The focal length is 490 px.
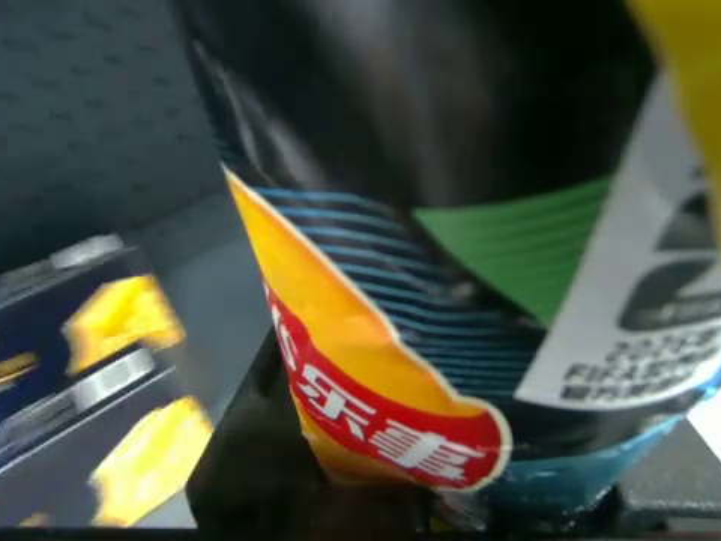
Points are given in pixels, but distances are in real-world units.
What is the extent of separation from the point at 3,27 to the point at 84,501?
283 mm

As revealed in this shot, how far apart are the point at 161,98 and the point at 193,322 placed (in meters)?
0.179

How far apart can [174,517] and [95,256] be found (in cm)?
17.3

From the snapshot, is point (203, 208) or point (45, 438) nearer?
point (45, 438)

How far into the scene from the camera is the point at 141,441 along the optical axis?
0.272 meters

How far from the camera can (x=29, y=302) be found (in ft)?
1.050

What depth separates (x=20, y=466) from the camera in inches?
9.18

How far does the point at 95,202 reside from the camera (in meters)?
0.407

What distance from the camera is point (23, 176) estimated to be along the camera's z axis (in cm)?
36.7

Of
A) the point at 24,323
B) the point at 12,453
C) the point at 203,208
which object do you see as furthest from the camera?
the point at 203,208

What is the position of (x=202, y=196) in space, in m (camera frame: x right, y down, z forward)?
(-0.142, -0.067, 0.458)

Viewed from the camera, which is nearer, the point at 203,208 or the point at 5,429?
the point at 5,429

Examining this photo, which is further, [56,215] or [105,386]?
[56,215]

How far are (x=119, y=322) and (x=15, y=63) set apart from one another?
0.178 metres

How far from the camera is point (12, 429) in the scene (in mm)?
242

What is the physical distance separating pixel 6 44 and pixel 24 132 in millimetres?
56

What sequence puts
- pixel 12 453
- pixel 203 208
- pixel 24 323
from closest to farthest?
1. pixel 12 453
2. pixel 24 323
3. pixel 203 208

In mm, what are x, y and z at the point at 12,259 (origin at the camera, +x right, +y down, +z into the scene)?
(-262, -9, 392)

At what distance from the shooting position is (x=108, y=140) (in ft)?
1.273

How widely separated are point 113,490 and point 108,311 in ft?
0.417

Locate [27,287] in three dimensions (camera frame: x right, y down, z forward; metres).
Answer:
(-0.205, 0.011, 0.320)

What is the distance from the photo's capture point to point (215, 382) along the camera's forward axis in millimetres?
378

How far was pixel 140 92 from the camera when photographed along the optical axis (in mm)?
383
